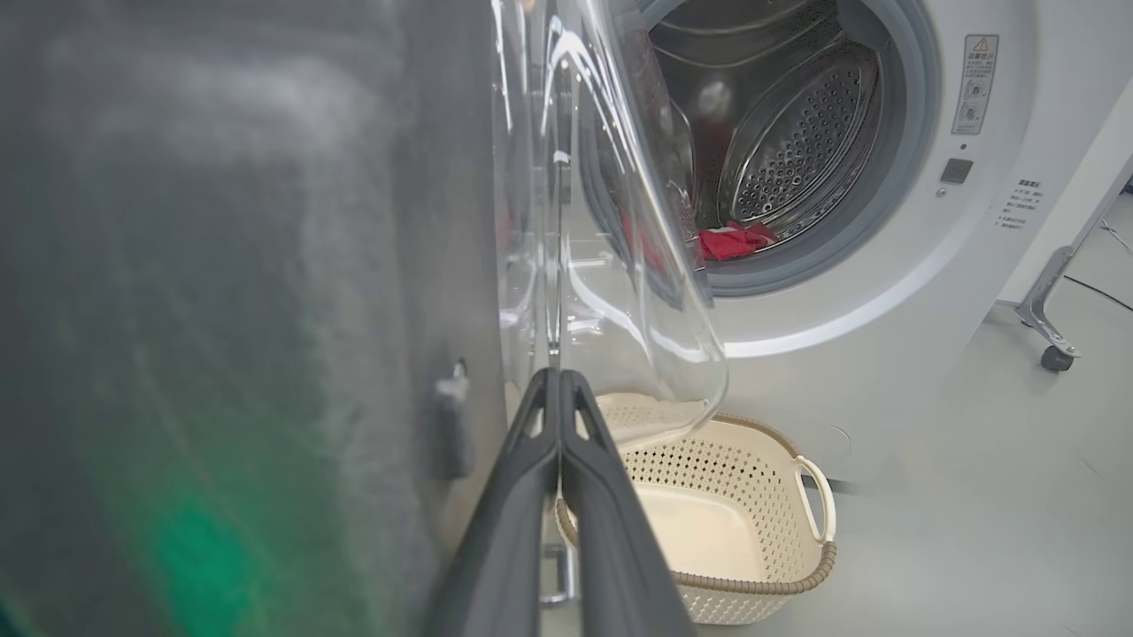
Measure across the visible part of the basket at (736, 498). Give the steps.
Physical span ~ 21.3 cm
Edge pixels: (704, 424), (782, 604)
Span in the image = sqrt((782 - 704)**2 + (604 - 424)**2) = 196 px
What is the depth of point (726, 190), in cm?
74.9
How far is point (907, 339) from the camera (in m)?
0.467
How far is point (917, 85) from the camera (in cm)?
35.4
